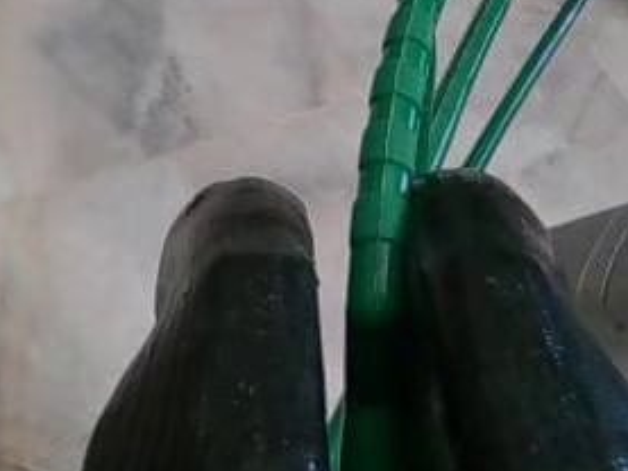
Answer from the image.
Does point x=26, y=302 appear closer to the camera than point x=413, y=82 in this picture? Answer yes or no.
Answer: no
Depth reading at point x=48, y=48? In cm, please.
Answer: 99.4 centimeters
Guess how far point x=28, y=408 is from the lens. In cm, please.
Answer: 82.8 centimeters
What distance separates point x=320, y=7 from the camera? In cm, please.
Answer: 115.1 centimeters
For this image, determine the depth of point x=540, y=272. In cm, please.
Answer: 7.4 centimeters
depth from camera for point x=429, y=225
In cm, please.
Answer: 8.0 centimeters
